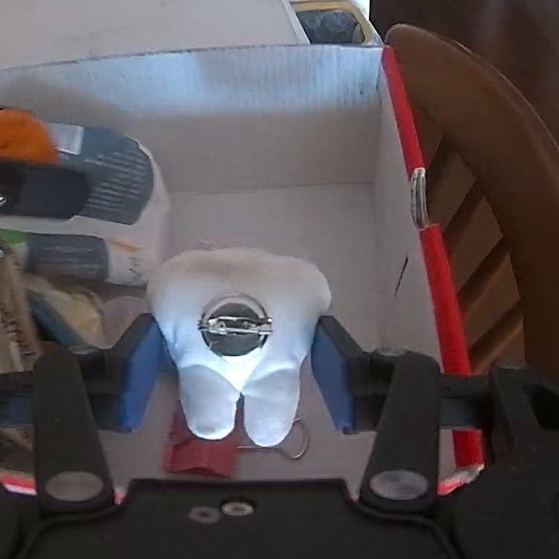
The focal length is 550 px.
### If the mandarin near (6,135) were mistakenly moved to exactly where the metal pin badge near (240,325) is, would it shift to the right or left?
Right

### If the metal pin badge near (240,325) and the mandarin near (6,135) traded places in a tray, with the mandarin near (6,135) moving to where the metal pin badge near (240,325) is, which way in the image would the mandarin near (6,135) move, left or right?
Right

